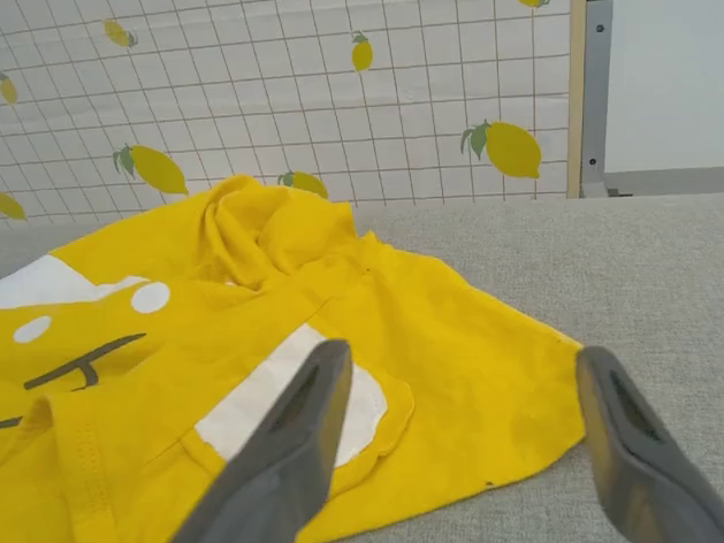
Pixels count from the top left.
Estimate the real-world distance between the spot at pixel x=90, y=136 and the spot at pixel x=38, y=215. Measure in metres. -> 0.226 m.
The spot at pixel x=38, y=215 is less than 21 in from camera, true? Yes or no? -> No.
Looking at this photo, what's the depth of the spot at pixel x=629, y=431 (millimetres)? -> 76 mm.
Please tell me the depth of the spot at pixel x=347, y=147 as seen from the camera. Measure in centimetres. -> 89.6 cm.
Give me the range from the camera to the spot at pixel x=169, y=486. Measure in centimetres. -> 19.9 cm.
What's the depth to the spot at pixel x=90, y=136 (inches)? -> 39.3 in.
